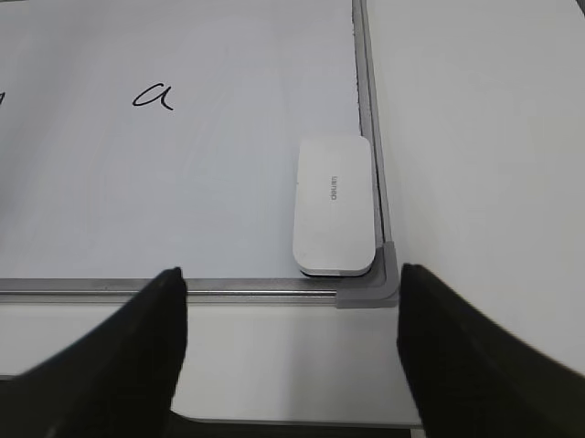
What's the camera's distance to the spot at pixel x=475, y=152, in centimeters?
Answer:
About 40.7 cm.
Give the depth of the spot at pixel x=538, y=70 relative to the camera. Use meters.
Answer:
About 0.461 m.
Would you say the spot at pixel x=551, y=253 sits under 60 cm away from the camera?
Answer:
Yes.
